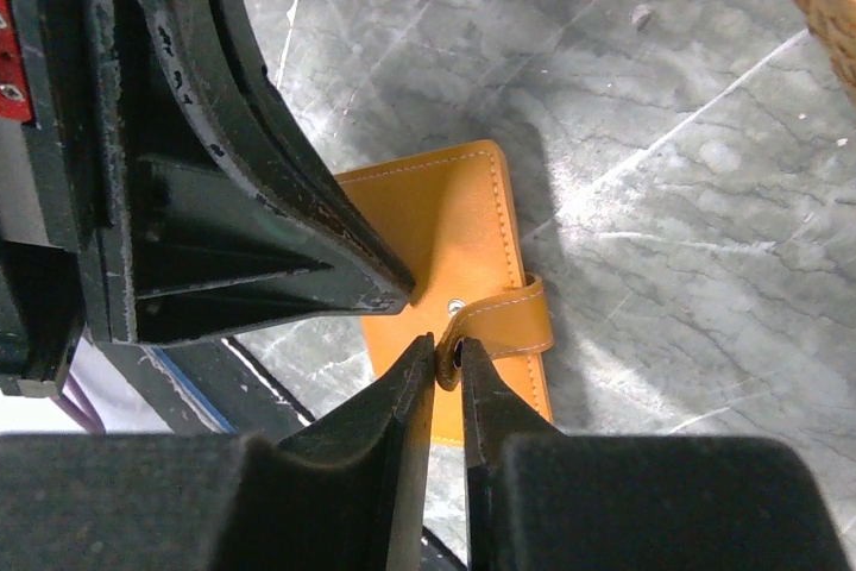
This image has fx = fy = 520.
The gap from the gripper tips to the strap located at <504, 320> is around 2 centimeters.
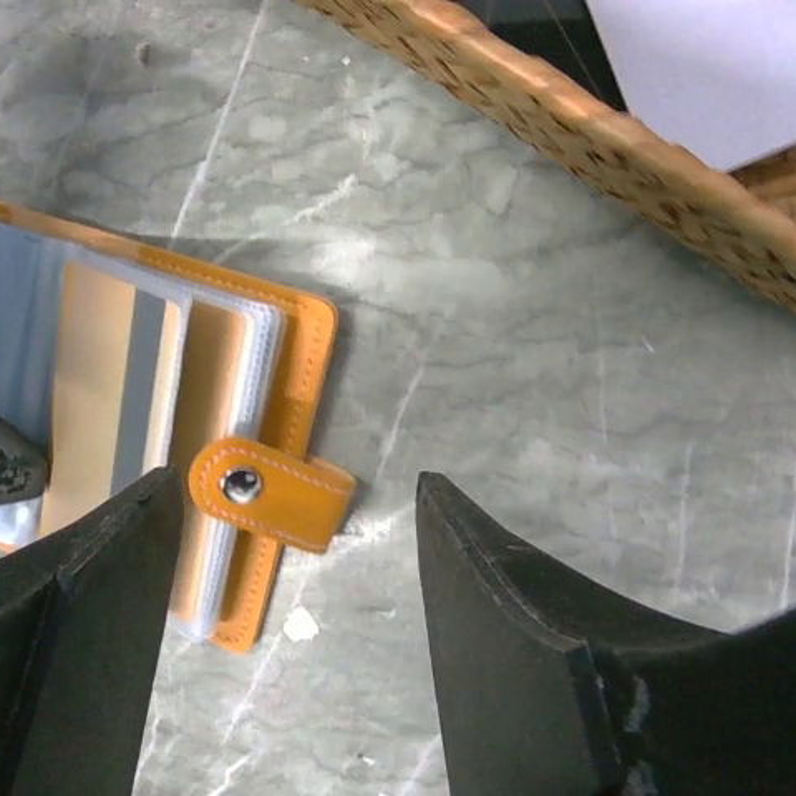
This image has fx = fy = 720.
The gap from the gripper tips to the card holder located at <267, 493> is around 3 centimeters.
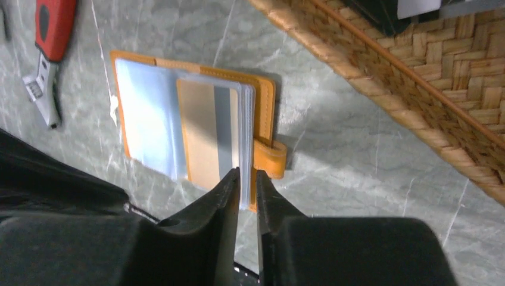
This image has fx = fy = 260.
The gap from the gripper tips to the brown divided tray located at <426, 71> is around 10 centimeters.
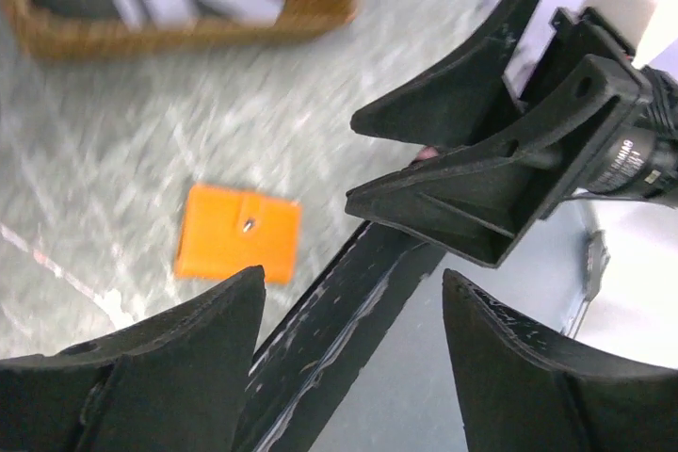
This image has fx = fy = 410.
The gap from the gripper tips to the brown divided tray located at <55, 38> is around 25 centimeters.
